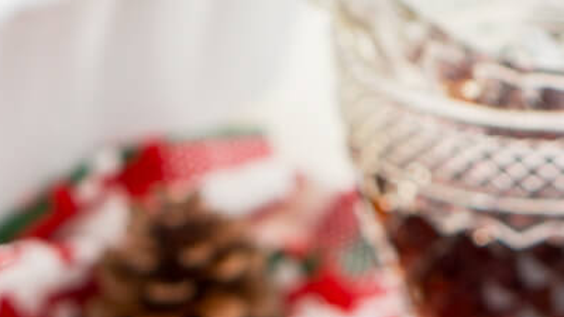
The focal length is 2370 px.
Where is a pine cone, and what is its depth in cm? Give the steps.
Pixel: (184, 289)
Opposite edges: (95, 279), (281, 300)
Size in pixels = √((281 - 95)² + (300 - 279)²) = 187 px
Actual size ≈ 4.7 cm
Depth = focal length × actual size / size in pixels = 2370 × 4.7 / 187 = 59.6 cm
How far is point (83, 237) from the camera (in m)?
0.621
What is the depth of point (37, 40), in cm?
58.1
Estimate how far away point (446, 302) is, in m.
0.570
